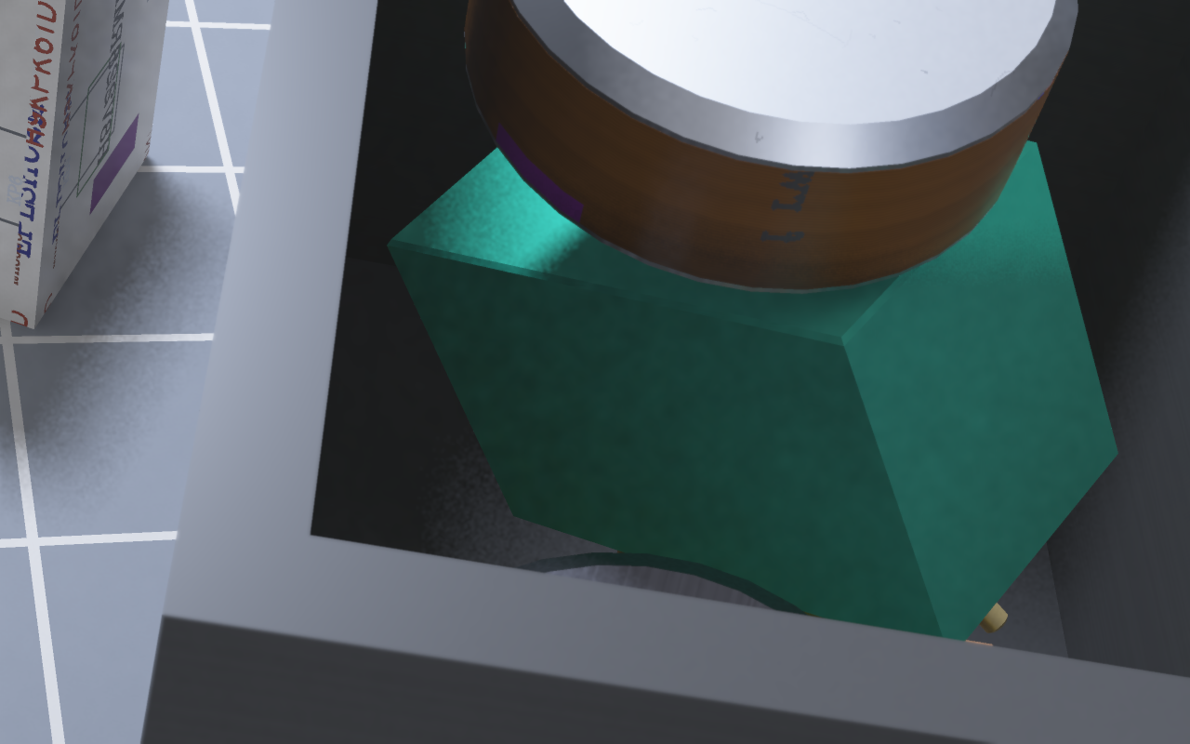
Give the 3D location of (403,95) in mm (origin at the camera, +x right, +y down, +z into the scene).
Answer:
(-42, -60, 492)

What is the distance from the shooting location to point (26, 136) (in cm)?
45.2

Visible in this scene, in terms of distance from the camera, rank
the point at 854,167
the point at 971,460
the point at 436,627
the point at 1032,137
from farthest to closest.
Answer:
the point at 1032,137 > the point at 971,460 > the point at 854,167 > the point at 436,627

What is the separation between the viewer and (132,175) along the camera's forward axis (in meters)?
0.528

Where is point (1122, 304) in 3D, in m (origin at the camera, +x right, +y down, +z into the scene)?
(0.115, -0.015, 0.493)

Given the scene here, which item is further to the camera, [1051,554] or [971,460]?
[1051,554]

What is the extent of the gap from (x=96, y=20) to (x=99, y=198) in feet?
0.200

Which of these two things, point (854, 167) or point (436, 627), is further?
point (854, 167)

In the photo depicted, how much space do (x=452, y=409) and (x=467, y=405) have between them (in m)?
0.093

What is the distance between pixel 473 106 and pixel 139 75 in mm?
76

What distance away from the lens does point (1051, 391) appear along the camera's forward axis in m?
0.359

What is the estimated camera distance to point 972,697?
178 mm

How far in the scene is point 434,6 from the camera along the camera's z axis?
47.6 centimetres

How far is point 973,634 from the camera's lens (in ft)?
1.596

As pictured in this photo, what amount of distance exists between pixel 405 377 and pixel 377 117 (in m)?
0.058

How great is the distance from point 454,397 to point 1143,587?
0.504 feet

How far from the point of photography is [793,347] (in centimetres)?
32.7

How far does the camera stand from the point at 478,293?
1.234 ft

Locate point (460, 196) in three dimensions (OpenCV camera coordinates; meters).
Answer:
(-0.023, -0.030, 0.389)

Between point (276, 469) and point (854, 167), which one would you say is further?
point (854, 167)

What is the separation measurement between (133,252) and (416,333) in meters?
0.067

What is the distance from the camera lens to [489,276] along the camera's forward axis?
1.215 feet

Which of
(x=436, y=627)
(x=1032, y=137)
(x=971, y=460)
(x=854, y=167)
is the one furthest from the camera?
(x=1032, y=137)
